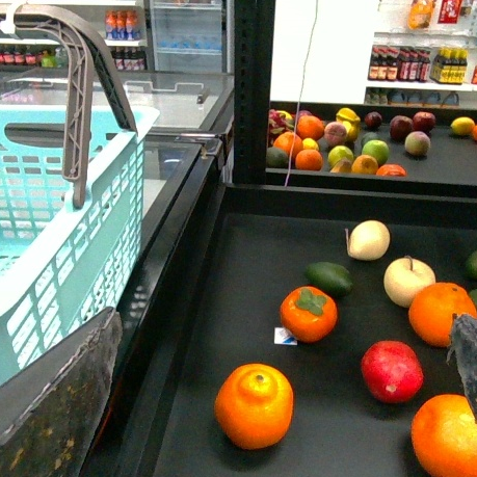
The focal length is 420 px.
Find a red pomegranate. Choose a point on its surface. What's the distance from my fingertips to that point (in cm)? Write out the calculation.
Where the fingertips would meet: pixel (283, 324), depth ≈ 10.2 cm
Red pomegranate: pixel (392, 371), depth ≈ 51.4 cm
Forward = object depth − fingertip depth = 51.4 − 10.2 = 41.2 cm
Right of the fingertips ≈ 17.1 cm
Down from the fingertips ≈ 14.6 cm
Straight-line distance = √(forward² + right² + down²) = √(41.2² + 17.1² + 14.6²) = 46.9 cm
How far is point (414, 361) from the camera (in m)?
0.525
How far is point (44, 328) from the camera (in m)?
0.286
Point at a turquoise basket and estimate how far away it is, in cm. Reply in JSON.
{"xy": [9, 222], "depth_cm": 54.5}
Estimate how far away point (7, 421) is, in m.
0.064
